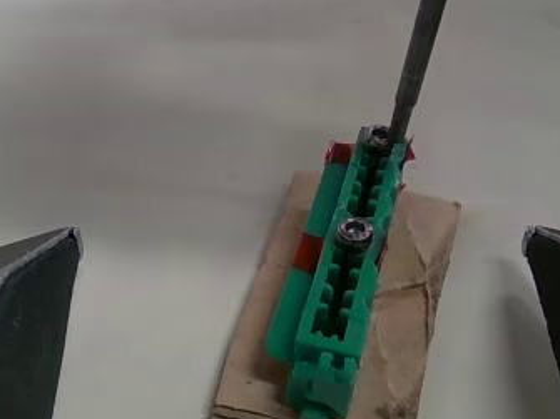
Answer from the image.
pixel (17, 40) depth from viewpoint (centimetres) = 14.9
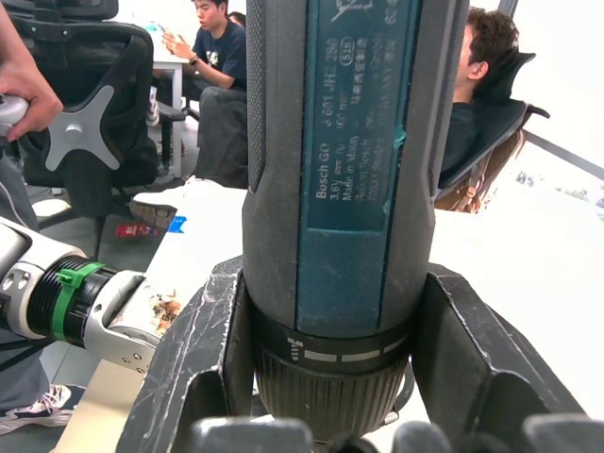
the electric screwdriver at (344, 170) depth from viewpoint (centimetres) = 5.9
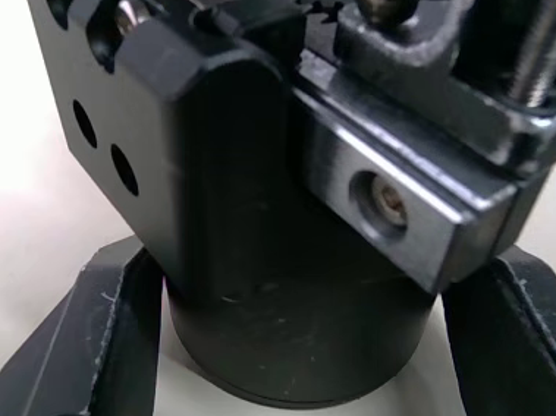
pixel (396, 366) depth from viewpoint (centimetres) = 8.9
